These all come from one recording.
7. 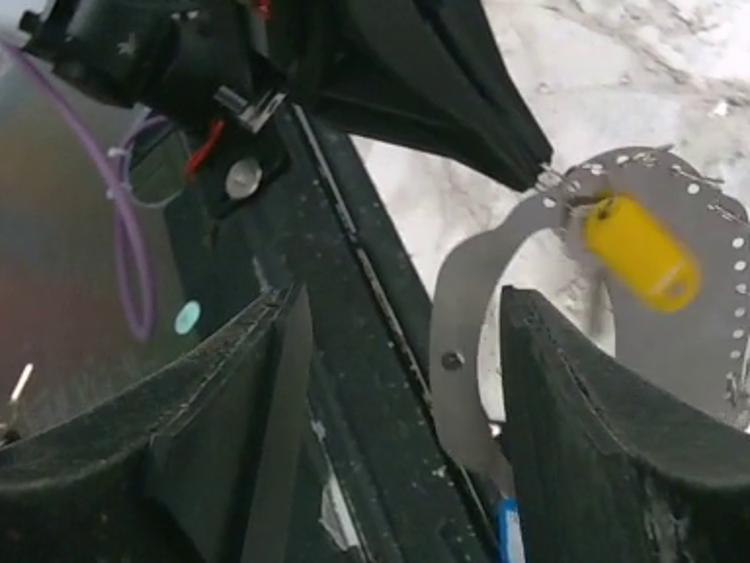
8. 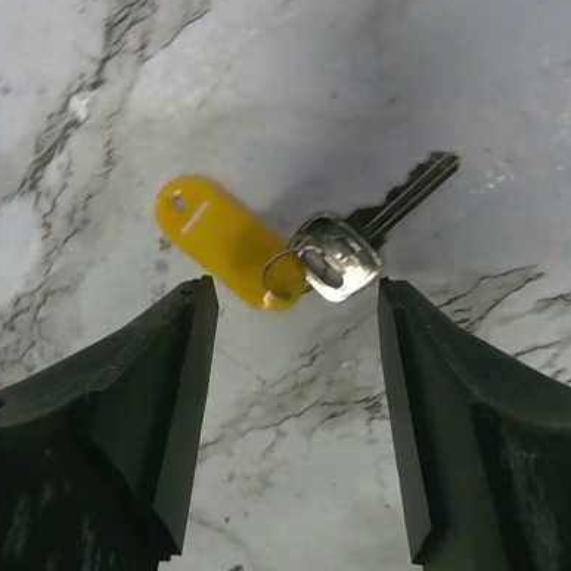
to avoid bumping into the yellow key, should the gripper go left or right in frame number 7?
left
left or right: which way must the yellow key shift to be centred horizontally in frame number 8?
right
